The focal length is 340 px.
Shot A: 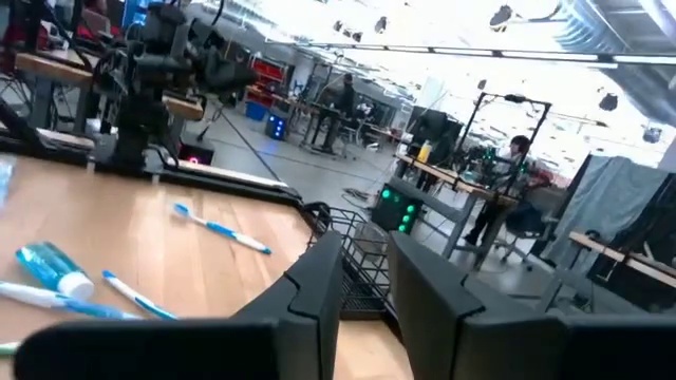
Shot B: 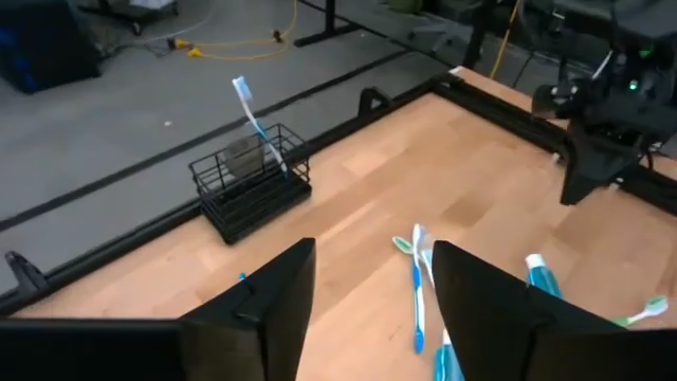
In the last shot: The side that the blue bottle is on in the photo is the right.
